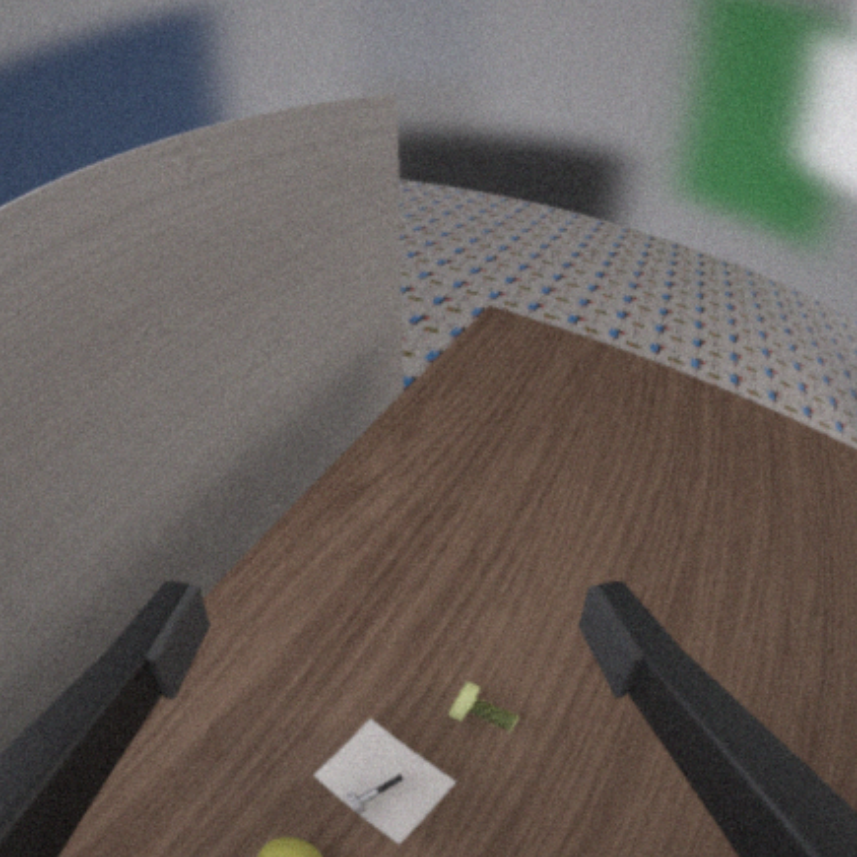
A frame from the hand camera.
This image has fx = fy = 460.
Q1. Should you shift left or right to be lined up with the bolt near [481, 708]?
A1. Right.

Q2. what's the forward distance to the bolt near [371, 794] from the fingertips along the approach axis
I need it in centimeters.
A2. Something like 11.0 centimeters.

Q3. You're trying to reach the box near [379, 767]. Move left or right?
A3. I'm going with left.

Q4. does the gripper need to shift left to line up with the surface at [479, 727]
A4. no

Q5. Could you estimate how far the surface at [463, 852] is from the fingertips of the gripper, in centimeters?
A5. Around 39.9 centimeters, I'd say.

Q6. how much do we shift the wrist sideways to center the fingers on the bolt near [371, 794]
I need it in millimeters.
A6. Should be 22 millimeters to the left.

